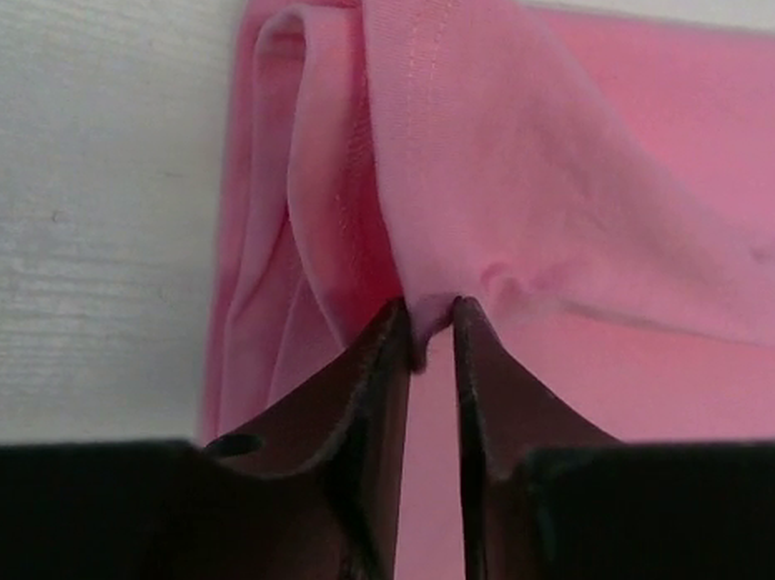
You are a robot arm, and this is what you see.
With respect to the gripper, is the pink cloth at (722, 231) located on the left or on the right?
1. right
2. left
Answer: 1.
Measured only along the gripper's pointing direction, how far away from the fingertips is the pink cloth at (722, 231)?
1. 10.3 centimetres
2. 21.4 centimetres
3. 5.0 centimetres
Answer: 3.
